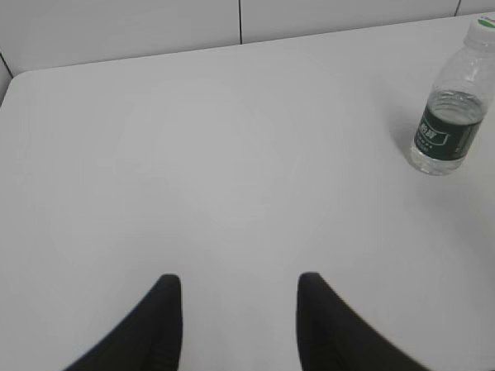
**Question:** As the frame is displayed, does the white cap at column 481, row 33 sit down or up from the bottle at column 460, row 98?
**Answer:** up

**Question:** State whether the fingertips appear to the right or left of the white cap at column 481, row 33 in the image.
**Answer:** left

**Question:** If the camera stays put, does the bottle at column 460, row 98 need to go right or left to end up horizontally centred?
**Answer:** left

